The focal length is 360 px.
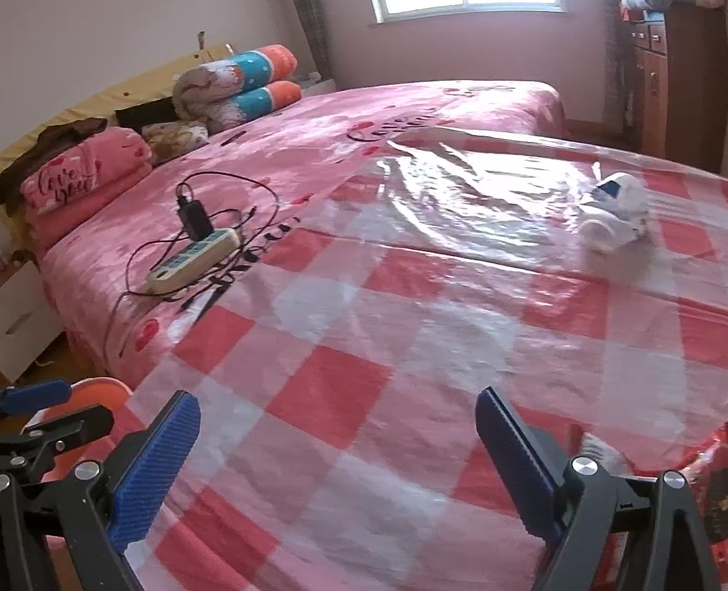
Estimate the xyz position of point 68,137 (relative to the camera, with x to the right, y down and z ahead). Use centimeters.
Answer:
(-133.9, -73.2, 111.1)

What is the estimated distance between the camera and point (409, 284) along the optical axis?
25.1 centimetres

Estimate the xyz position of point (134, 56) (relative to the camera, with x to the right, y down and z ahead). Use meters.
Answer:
(-1.421, -1.524, 1.557)

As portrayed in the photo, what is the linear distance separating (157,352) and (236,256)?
0.22 metres

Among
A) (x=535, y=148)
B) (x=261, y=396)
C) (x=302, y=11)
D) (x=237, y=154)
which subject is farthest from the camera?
(x=302, y=11)

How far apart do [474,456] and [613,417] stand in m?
0.08

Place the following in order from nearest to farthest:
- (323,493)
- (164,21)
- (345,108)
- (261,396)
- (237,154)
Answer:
(323,493) < (261,396) < (237,154) < (345,108) < (164,21)

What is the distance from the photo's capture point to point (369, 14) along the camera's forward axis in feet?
7.15

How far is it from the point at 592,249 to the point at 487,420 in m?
0.20

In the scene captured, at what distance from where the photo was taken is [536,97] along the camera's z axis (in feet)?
3.40

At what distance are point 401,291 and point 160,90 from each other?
91.73 inches

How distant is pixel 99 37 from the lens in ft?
4.30

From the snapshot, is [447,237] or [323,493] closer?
[323,493]

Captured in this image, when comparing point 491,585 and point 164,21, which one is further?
point 164,21

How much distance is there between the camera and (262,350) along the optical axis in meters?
0.23

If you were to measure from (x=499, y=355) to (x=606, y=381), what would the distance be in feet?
0.21

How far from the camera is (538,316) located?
203 mm

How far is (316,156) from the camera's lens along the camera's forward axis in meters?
0.85

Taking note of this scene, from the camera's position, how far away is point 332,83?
2.48 meters

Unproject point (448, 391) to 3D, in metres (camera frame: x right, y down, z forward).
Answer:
(0.044, 0.050, 0.181)

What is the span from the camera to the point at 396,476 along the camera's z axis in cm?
15.2

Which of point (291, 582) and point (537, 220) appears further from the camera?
point (537, 220)

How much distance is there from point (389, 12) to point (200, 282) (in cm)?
281.0
